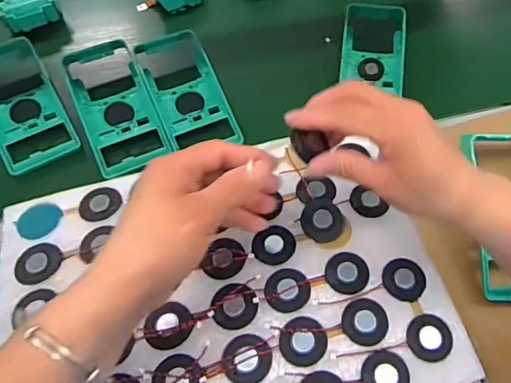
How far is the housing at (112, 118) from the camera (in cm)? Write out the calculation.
Endpoints: (90, 46), (139, 170)
Actual size ~ 16.4 cm
Size in pixels = sqrt((139 - 90)**2 + (170 - 46)**2) = 133 px
Focal length ~ 480 px
Depth = focal length * actual size / size in pixels = 480 * 16.4 / 133 = 59.2 cm
